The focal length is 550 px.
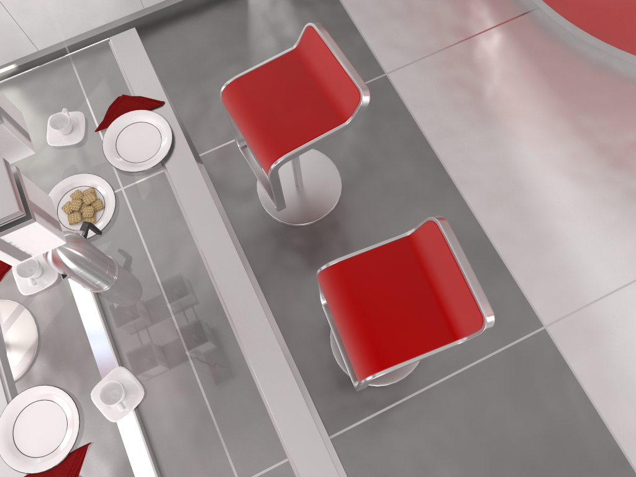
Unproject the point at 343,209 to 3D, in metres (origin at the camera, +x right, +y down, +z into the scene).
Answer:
(0.12, -0.14, 2.68)

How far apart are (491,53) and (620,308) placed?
1456 mm

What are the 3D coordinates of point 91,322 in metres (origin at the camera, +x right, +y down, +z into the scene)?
(-0.62, 0.23, 1.52)

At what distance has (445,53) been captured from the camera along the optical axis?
9.69 feet

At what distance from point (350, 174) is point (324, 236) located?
35cm

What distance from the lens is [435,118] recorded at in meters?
2.83

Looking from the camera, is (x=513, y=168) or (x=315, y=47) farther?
(x=513, y=168)

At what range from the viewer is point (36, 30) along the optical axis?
2.82 metres

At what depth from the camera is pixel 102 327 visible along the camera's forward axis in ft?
4.96

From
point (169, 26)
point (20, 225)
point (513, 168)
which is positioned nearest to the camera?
point (20, 225)

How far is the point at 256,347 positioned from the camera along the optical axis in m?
1.48

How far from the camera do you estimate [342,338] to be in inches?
70.9

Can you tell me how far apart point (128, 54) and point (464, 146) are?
1.67 metres

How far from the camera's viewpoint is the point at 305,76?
2062mm

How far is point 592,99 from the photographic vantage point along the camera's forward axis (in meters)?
2.83

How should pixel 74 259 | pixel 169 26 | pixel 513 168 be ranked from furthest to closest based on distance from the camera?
1. pixel 169 26
2. pixel 513 168
3. pixel 74 259

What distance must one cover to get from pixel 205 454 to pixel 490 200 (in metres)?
1.85

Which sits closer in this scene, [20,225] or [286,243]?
[20,225]

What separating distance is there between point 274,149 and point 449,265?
2.42ft

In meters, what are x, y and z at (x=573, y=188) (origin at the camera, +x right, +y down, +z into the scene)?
(1.24, -0.24, 2.68)

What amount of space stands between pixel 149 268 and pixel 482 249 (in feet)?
5.31

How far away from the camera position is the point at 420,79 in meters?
2.91

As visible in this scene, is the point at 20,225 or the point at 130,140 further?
the point at 130,140
